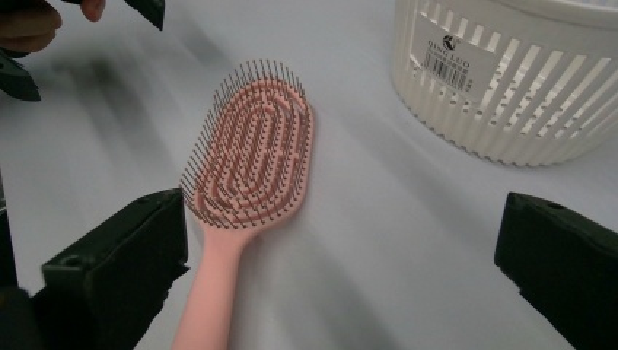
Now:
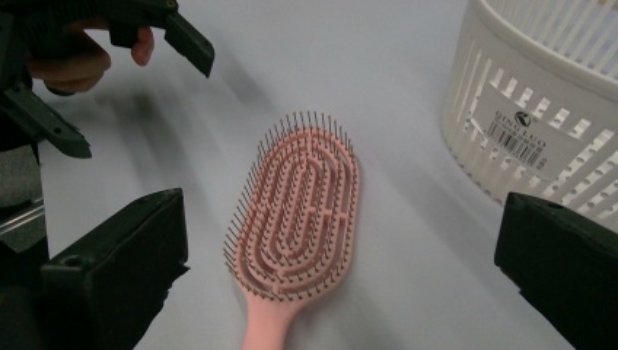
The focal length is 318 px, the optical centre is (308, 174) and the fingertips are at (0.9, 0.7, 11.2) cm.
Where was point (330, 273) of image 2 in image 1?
[283, 204]
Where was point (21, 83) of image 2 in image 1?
out of view
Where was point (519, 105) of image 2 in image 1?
[445, 29]
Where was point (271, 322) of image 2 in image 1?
[225, 247]
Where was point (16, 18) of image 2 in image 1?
out of view
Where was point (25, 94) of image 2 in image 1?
out of view
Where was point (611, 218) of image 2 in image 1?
[527, 139]
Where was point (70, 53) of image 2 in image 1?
[16, 8]
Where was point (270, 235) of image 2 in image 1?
[227, 176]
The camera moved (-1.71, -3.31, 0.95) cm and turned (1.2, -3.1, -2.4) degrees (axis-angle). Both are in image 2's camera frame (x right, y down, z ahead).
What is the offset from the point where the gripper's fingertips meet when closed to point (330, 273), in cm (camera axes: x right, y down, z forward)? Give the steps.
In image 1: (283, 204)
Lens distortion: small
Corrected for the turn = (283, 204) rotated by (-1.2, 3.1, 2.4) degrees = (299, 210)
Parallax in y = 210 - 273 = -63 px
Pixels from centre = 210 - 174 = 36 px
Depth = (focal length × move down - pixels from centre × move ahead) / parallax = (318 × (-3.31) - 36 × 0.95) / (-63) = (-1052.58 - 34.2) / (-63) = -1086.78 / (-63) = 17.3 cm
Right of the camera = (x - centre x) × depth / focal length = (330 - 308) × 17.3 / 318 = 1.2 cm
Down from the camera = (y - centre y) × depth / focal length = (273 - 174) × 17.3 / 318 = 5.4 cm
Offset = (right, down, depth) - fingertips = (1.2, 5.4, 17.3) - (0.9, 0.7, 11.2) = (0.3, 4.7, 6.1) cm
Between the fingers? no
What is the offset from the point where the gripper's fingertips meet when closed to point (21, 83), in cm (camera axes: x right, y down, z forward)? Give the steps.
In image 1: out of view, so can't triangulate
Estimated depth ≈ 16.0 cm
Right of the camera ≈ -14.6 cm
Down from the camera ≈ -4.6 cm
Offset = (right, down, depth) - fingertips = (-14.6, -4.6, 16.0) - (0.9, 0.7, 11.2) = (-15.5, -5.3, 4.8) cm
Between the fingers? no
